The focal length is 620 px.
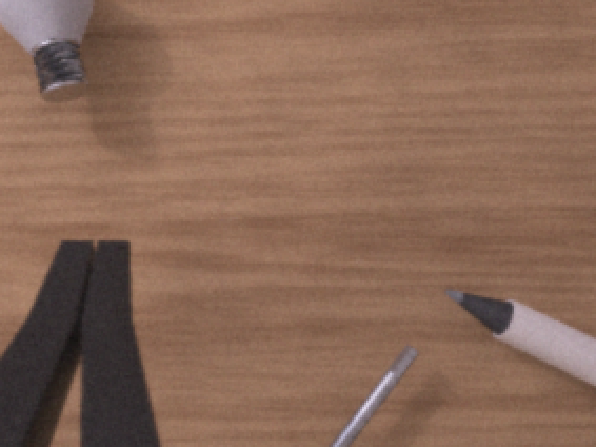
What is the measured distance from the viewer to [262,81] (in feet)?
0.725

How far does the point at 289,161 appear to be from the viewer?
0.718ft

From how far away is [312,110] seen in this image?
0.223m

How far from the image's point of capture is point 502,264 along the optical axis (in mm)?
226

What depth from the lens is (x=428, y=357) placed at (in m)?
0.218

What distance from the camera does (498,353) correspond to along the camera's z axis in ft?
0.727

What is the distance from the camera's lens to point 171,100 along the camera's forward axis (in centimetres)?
21.5

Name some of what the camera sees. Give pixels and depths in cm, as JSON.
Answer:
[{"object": "bulb", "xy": [47, 13], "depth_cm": 18.1}]

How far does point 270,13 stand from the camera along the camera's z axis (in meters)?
0.225
